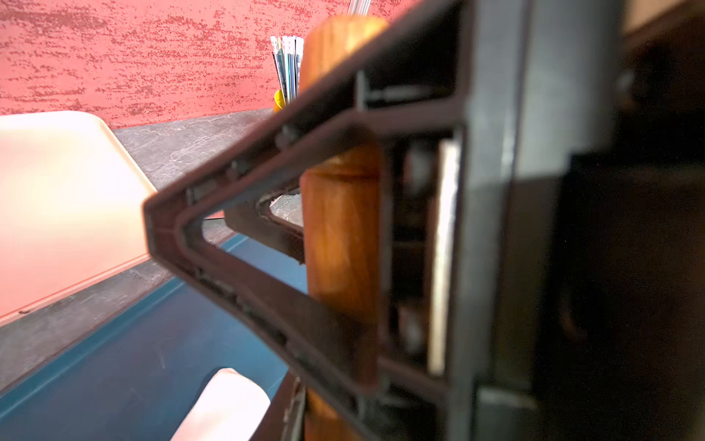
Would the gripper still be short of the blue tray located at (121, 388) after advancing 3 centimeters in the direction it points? Yep.
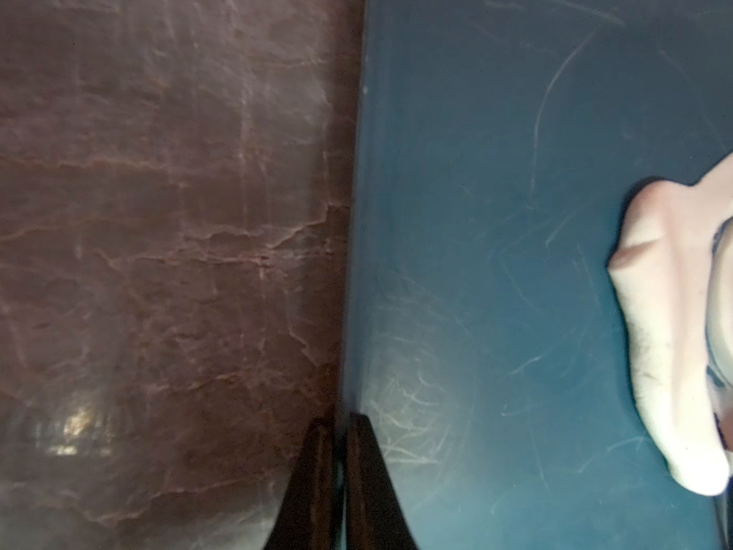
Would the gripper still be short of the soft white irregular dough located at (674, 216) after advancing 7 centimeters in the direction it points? Nope.
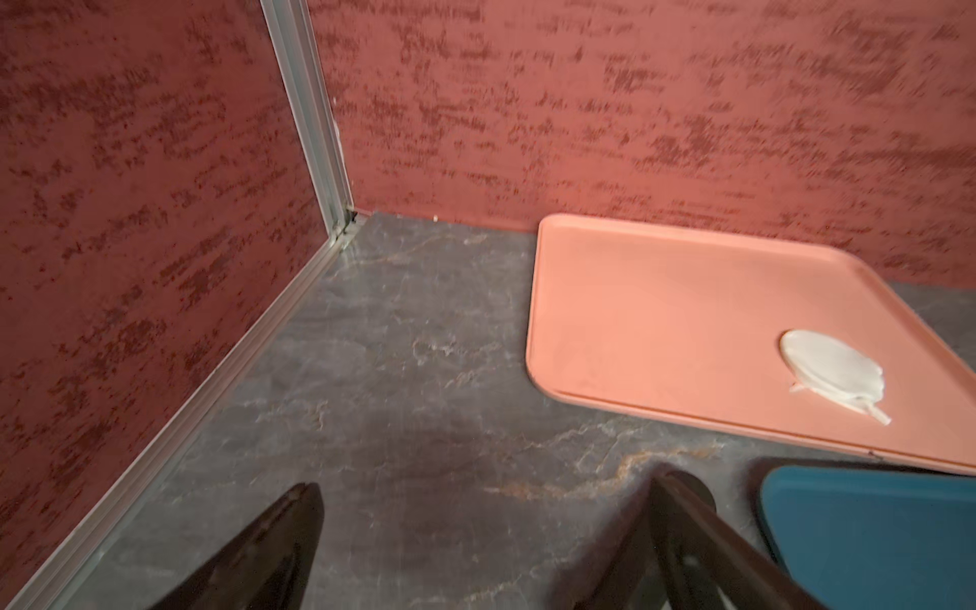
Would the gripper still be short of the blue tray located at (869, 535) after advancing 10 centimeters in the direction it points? Nope.
